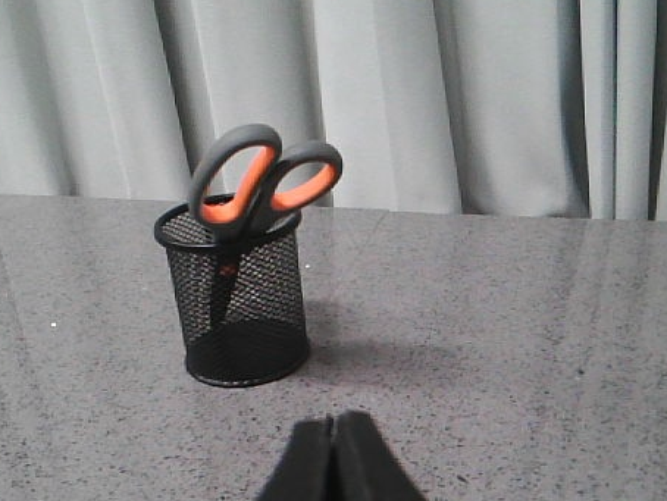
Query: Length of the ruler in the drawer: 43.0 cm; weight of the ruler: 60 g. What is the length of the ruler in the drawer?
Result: The ruler in the drawer is 43.0 cm long.
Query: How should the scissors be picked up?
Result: Grip them by the handles and lift them straight up out of the holder.
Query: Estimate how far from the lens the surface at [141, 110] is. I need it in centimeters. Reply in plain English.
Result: In this image, the depth of the surface at [141, 110] is roughly 74.9 centimetres.
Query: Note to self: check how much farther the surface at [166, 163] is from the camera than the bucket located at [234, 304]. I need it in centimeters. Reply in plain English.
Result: The surface at [166, 163] sits deeper in the scene than the bucket located at [234, 304], by 35.1 centimetres.
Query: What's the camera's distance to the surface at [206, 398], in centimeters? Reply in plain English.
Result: The distance from the camera to the surface at [206, 398] is 42.8 centimetres.
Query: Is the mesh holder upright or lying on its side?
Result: Upright
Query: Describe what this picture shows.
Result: A black mesh holder with a pair of grey and orange scissors in it stands on a speckled grey surface, with pale curtains behind and dark gripper tips at the bottom edge.
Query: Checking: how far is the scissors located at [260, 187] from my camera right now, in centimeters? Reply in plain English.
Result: Along the camera's viewing axis, the scissors located at [260, 187] is 36.4 centimetres out.
